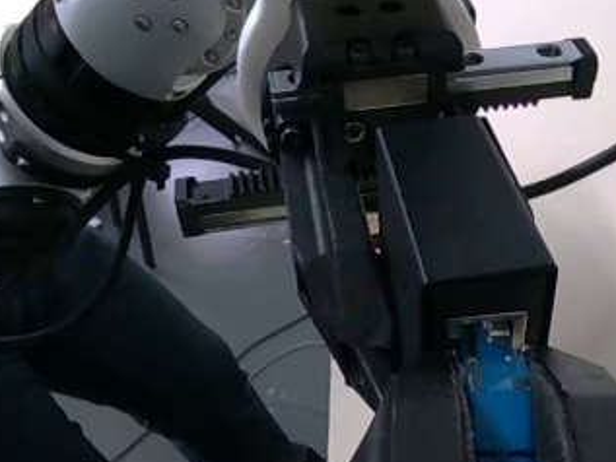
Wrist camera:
From the camera's point of view, how much farther is the spot at (187, 198) than the spot at (346, 237)?
(a) 0.011 m
(b) 0.048 m
(c) 0.023 m
(d) 0.100 m
b
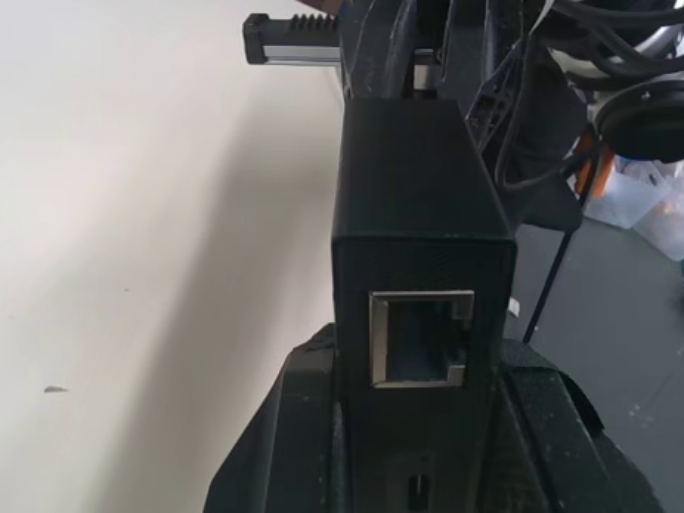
From the camera's point of view, how much farther is the spot at (455, 124) than the spot at (276, 463)?
(a) 0.055 m
(b) 0.029 m
b
